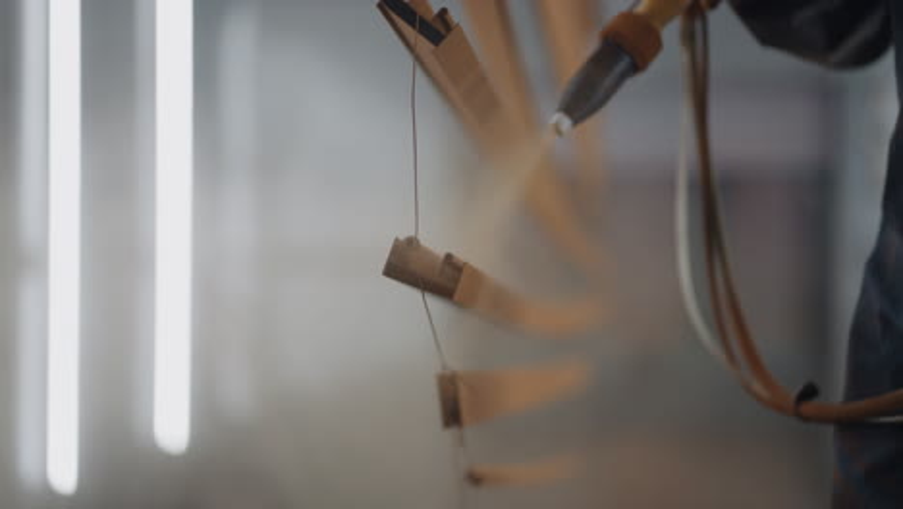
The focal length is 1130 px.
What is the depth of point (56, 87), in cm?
152.1
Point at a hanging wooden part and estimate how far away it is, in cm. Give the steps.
Pixel: (485, 292)
Opposite edges: (388, 257), (591, 328)
Size in the image = √((591 - 388)² + (328 - 257)²) = 215 px
True size ≈ 25.8 cm
Depth = focal length · true size / size in the image = 1130 · 25.8 / 215 = 135.6 cm
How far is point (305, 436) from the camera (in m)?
1.617
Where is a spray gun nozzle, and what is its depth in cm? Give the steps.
Pixel: (593, 85)
Opposite edges: (556, 132), (624, 51)
Size in the image = √((624 - 556)² + (132 - 51)²) = 106 px
True size ≈ 13.1 cm
Depth = focal length · true size / size in the image = 1130 · 13.1 / 106 = 139.7 cm
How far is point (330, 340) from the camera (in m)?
1.558
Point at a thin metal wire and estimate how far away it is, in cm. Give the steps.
Pixel: (415, 130)
Opposite edges: (417, 16), (417, 238)
Size in the image = 238 - 16 = 222 px
True size ≈ 26.9 cm
Depth = focal length · true size / size in the image = 1130 · 26.9 / 222 = 136.9 cm
